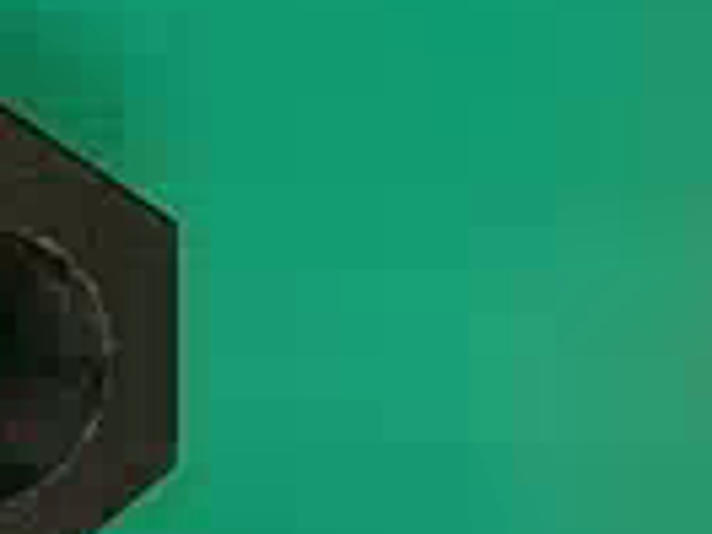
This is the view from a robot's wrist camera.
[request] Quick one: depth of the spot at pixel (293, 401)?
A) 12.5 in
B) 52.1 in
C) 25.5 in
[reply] A
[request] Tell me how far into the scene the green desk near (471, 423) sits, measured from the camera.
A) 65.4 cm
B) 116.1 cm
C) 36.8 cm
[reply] C
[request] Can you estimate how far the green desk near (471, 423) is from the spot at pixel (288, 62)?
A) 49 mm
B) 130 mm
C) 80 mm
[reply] B
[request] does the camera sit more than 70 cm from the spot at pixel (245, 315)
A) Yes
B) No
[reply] B
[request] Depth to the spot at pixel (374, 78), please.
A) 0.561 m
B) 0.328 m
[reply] B
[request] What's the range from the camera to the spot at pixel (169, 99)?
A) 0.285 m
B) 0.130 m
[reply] A
